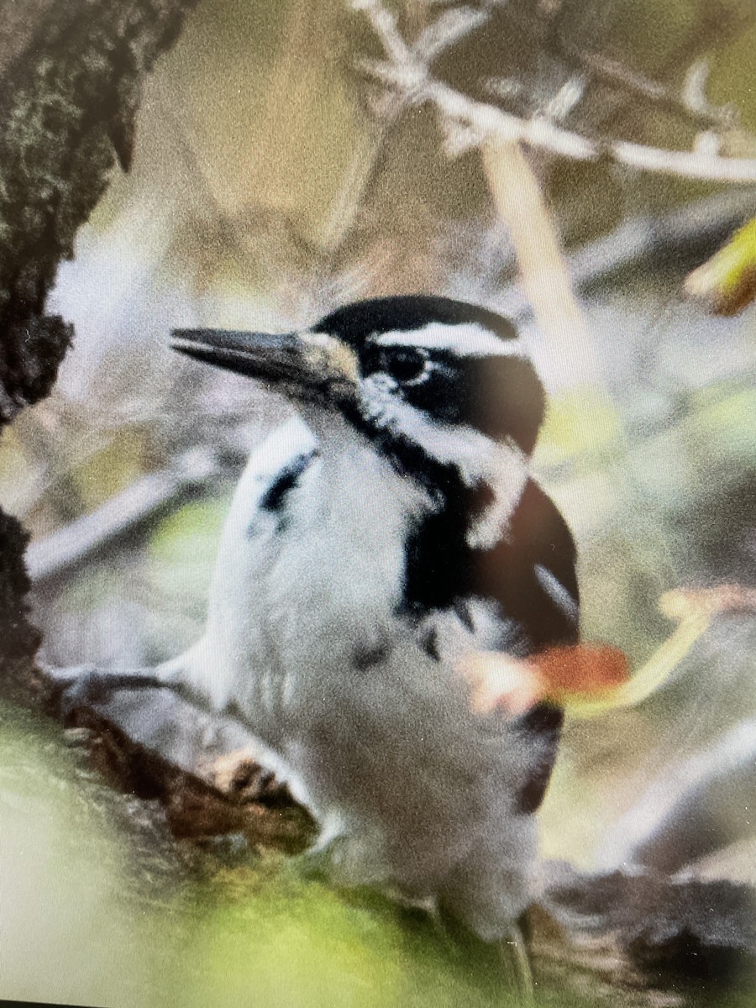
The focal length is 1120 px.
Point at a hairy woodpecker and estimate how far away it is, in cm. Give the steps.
Pixel: (394, 593)
Edge pixels: (369, 301), (419, 900)
Span in the image = sqrt((419 - 369)^2 + (900 - 301)^2) = 601 px
Physical span ≈ 10.5 cm
Distance = focal length * physical span / span in the image = 1120 * 10.5 / 601 = 19.6 cm
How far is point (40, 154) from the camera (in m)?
0.200
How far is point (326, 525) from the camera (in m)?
0.196
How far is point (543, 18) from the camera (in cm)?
20.0
